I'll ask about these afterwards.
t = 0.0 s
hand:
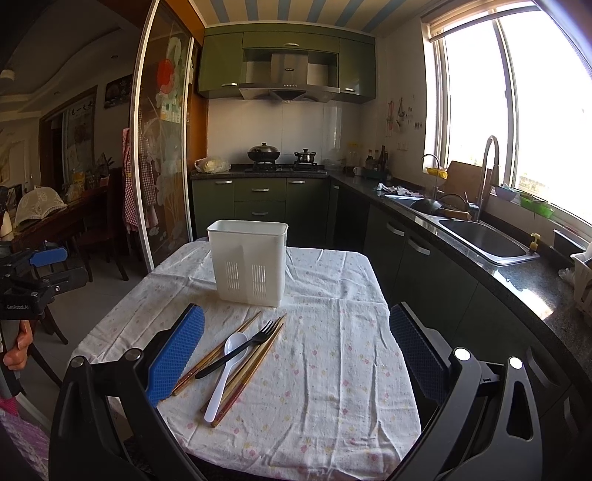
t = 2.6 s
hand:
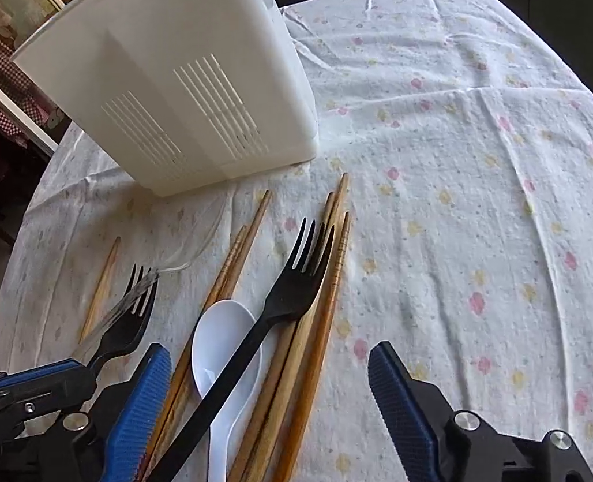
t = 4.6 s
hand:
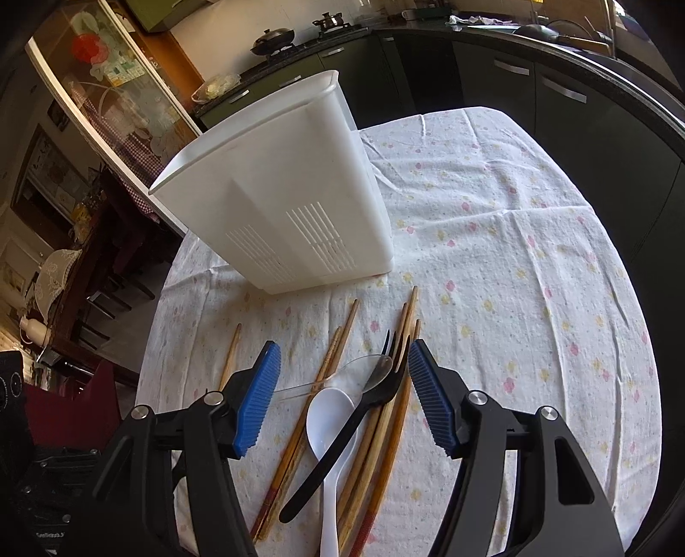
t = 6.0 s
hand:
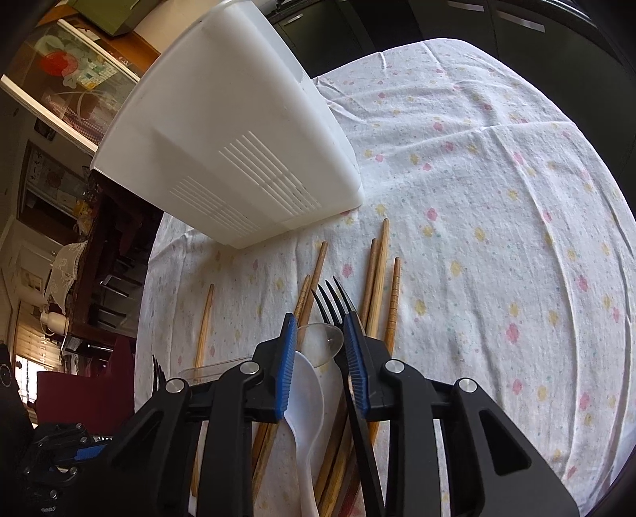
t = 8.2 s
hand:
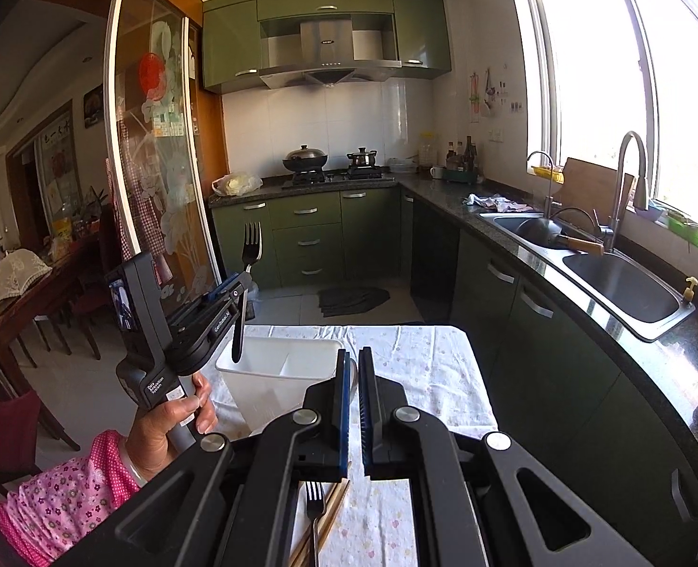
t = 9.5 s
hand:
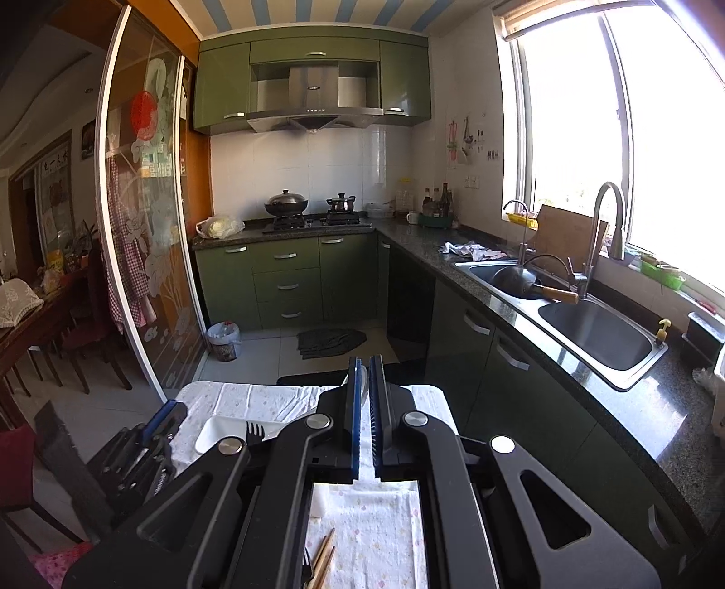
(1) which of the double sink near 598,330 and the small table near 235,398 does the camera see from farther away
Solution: The double sink.
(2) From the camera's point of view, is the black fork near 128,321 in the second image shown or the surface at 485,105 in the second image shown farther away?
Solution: The surface at 485,105 in the second image shown.
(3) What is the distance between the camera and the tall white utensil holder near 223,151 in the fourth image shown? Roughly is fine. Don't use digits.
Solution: Twelve centimetres.
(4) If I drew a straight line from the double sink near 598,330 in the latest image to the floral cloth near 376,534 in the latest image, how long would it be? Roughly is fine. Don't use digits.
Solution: Ninety centimetres.
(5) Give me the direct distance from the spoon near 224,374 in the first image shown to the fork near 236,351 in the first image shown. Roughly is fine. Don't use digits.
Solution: Five centimetres.
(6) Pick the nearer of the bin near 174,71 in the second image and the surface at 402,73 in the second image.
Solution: The bin near 174,71 in the second image.
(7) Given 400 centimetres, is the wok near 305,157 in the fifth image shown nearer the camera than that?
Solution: Yes.
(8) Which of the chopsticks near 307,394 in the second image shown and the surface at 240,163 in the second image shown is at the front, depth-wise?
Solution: The chopsticks near 307,394 in the second image shown.
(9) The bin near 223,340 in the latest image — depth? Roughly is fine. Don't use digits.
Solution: One hundred seventy-one centimetres.
